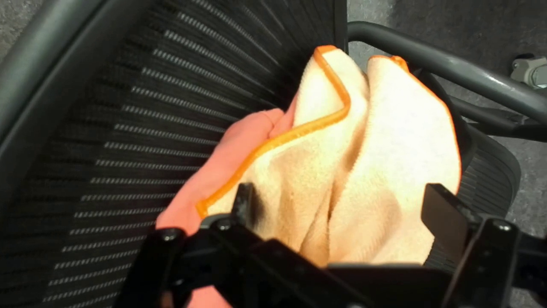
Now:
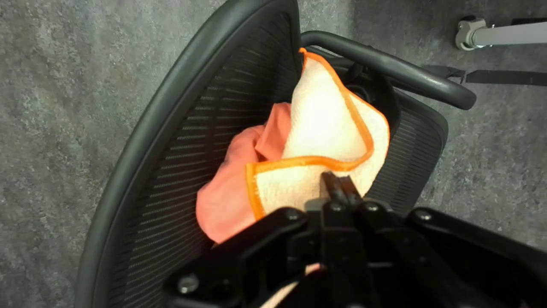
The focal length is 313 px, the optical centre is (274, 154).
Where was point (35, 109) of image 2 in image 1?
hidden
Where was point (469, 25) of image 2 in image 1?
[527, 62]
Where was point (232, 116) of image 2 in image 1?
[234, 83]
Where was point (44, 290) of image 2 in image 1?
out of view
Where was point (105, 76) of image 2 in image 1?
hidden
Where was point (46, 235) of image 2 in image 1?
hidden
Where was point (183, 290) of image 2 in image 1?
on the gripper
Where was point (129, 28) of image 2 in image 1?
hidden
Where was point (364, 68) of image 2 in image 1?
hidden
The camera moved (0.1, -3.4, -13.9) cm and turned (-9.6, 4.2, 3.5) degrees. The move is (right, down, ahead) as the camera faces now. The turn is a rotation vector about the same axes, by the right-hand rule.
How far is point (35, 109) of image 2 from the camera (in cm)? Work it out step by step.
In image 1: hidden, so can't triangulate
Estimated depth ≈ 117.5 cm
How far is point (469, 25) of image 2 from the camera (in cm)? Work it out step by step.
In image 1: (527, 62)
Lens distortion: small
Without the rotation = (527, 62) rotated by (9.6, -4.2, -3.5) degrees = (499, -7)
Parallax in y = -7 - 25 = -32 px
Pixels from centre = -7 - 154 = -161 px
Depth = (focal length * move down - pixels from centre * move ahead) / parallax = (313 * (-3.4) - (-161) * (-13.9)) / (-32) = (-1064.2 - 2237.9) / (-32) = -3302.1 / (-32) = 103.2 cm
